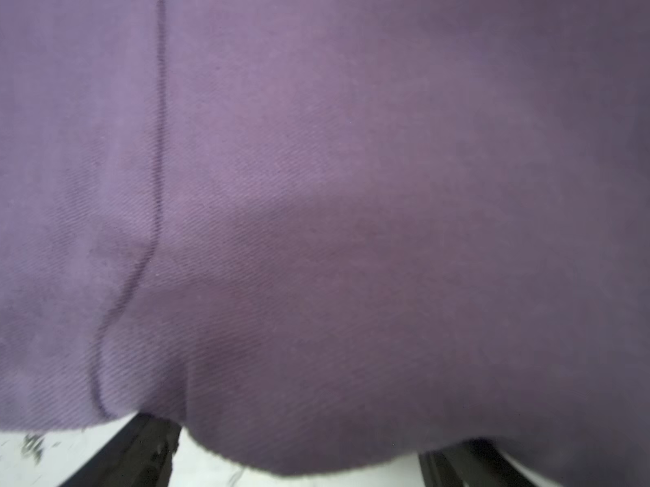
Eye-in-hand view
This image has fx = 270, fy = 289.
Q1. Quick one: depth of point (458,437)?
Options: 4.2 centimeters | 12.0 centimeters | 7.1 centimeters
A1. 7.1 centimeters

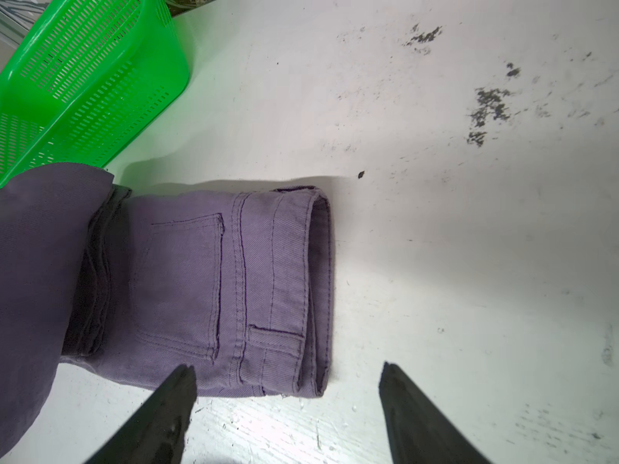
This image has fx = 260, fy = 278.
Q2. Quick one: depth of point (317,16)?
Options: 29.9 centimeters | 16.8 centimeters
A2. 29.9 centimeters

